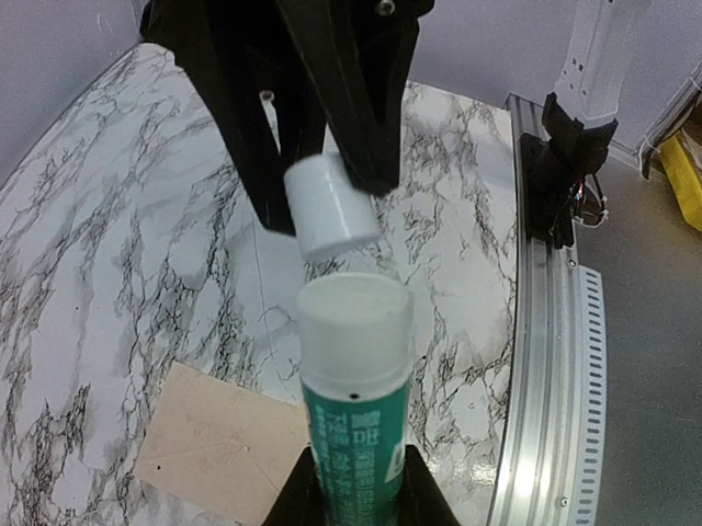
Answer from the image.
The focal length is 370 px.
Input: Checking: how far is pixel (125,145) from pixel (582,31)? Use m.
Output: 0.550
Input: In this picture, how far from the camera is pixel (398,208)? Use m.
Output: 0.406
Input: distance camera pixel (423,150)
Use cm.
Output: 45.7
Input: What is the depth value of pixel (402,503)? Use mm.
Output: 66
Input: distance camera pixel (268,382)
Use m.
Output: 0.302
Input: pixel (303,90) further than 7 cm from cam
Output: yes
